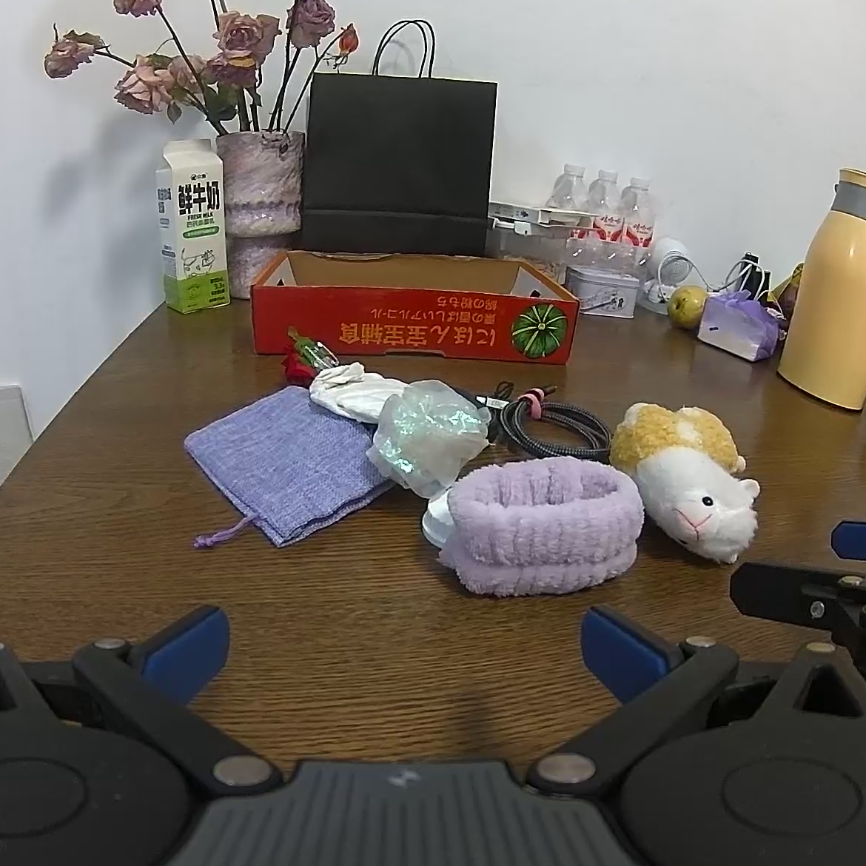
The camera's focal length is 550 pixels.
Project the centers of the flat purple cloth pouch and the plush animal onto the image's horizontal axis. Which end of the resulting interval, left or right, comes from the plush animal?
Right.

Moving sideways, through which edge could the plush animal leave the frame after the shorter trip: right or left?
Right.

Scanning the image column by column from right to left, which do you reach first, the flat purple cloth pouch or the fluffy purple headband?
The fluffy purple headband.

